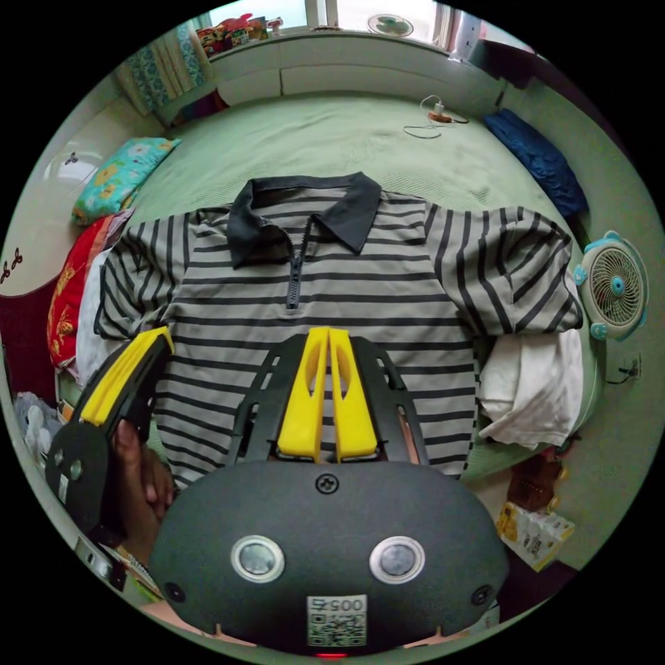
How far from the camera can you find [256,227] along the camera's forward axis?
0.298 metres

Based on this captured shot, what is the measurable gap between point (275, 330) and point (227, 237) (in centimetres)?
22.6

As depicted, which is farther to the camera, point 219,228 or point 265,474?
point 219,228

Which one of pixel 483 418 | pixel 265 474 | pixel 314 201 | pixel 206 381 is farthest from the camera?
pixel 314 201

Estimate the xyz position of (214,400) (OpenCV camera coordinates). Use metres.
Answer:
(-0.221, 0.119, 0.298)

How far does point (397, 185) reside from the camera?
363 millimetres

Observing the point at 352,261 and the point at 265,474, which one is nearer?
the point at 265,474

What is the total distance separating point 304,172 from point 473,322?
50.4cm

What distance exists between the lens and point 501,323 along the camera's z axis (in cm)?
22.1

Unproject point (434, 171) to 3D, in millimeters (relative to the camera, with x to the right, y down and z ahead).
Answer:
(280, -459, 387)

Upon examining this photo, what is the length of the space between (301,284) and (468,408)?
36.2 cm

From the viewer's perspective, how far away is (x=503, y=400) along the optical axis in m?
0.225

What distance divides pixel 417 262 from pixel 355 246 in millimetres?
114

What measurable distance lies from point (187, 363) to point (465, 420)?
519mm

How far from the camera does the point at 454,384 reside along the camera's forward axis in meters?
0.280

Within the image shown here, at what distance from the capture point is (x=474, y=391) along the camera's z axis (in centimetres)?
27.2

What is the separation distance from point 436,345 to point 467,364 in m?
0.070

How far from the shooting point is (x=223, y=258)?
33.7 cm

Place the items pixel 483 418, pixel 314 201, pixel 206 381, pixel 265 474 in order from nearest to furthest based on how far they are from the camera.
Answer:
pixel 265 474, pixel 483 418, pixel 206 381, pixel 314 201

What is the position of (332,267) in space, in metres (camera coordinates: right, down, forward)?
(-0.005, -0.117, 0.328)

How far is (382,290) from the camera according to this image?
314 mm

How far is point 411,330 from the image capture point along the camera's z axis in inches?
11.56

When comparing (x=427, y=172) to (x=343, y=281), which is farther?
(x=427, y=172)
